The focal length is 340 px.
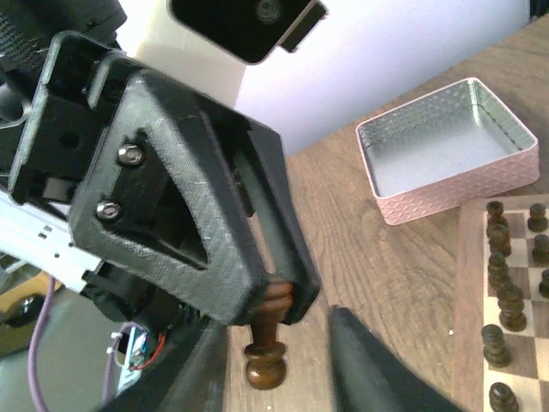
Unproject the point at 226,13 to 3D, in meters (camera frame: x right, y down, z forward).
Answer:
(-0.016, -0.066, 0.113)

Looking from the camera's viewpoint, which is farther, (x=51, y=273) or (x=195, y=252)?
(x=51, y=273)

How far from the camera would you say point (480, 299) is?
288 mm

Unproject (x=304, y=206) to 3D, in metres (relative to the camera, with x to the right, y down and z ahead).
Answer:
(0.050, 0.001, 0.522)

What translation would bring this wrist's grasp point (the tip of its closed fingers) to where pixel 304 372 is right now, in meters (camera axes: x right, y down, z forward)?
(0.031, 0.140, 0.252)

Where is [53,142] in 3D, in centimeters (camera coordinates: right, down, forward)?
(-7.6, -2.2, 11.5)

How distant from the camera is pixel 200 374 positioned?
0.219ft

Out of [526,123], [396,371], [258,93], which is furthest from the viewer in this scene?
[258,93]

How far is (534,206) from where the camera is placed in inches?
11.45

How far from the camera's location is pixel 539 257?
28.0cm

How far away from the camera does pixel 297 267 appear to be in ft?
0.30

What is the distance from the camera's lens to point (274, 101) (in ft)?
2.11

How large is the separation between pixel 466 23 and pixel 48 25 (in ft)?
2.27

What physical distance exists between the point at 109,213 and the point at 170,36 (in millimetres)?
66

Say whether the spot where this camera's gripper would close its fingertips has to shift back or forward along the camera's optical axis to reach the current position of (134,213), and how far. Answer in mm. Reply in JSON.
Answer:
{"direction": "forward", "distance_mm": 20}

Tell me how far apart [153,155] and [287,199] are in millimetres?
46

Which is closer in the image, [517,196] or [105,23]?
[105,23]

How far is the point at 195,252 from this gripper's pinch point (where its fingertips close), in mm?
53

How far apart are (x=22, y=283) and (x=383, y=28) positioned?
0.90 m

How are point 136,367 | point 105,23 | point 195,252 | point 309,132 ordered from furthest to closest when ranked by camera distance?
point 309,132, point 136,367, point 105,23, point 195,252

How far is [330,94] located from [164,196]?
0.58 metres

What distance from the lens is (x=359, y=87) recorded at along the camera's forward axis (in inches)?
25.63

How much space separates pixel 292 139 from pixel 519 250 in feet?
1.55

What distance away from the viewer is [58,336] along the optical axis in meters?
0.63

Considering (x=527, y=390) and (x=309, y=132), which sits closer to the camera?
(x=527, y=390)

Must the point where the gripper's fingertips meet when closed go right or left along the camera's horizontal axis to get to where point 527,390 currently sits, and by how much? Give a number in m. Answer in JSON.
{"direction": "right", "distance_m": 0.178}

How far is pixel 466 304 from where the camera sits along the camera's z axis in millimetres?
291
